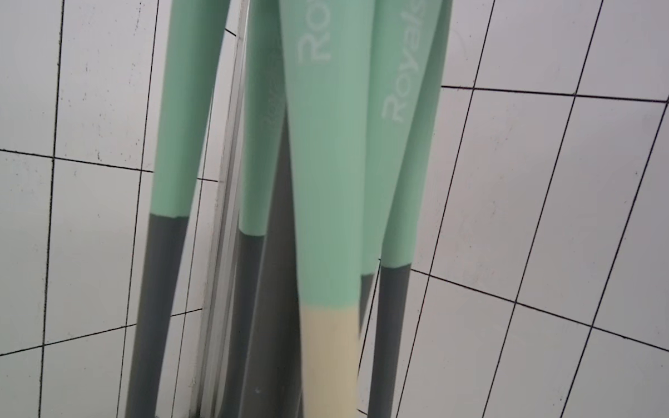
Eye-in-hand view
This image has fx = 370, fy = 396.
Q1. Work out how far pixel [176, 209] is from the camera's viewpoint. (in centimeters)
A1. 9.0 cm.

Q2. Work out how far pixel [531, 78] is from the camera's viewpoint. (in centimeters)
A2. 33.3 cm.

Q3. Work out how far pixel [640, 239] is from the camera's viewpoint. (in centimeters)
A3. 29.1 cm.

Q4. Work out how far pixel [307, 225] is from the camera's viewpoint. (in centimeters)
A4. 6.2 cm.

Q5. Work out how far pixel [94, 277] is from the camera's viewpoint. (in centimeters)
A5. 37.5 cm.

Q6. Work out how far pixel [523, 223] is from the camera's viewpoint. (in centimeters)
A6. 33.1 cm.

